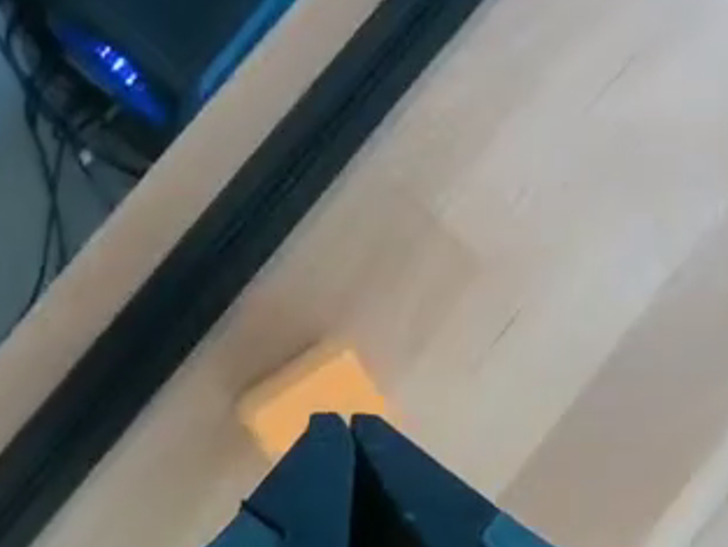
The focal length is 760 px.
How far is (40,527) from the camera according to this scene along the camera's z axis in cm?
18.5

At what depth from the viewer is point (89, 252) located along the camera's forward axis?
0.643ft

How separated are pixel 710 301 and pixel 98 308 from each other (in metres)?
0.185

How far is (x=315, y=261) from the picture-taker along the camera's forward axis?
0.214 meters

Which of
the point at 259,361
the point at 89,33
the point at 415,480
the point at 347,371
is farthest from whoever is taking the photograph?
the point at 89,33

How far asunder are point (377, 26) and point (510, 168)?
59mm

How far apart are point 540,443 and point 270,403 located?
0.303 feet

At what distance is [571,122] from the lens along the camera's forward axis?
9.27 inches

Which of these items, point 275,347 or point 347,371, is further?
point 275,347

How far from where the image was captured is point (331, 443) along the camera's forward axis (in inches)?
3.63

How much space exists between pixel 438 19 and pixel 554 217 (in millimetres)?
68

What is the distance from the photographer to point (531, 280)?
231mm

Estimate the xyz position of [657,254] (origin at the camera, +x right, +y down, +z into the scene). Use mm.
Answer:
(89, -5, 243)

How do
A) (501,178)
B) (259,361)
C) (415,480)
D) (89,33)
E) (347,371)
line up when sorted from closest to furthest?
1. (415,480)
2. (347,371)
3. (259,361)
4. (501,178)
5. (89,33)

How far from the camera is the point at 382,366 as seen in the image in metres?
0.219

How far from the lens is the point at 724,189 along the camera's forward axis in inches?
9.81

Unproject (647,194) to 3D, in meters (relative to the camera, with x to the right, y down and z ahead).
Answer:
(0.086, -0.024, 0.242)

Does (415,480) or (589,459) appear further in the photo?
(589,459)

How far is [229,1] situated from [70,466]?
1.465ft

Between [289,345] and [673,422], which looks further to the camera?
[673,422]

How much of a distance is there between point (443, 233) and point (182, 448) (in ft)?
0.316

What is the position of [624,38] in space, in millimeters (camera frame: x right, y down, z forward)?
(77, -70, 240)

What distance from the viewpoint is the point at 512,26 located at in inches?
9.09
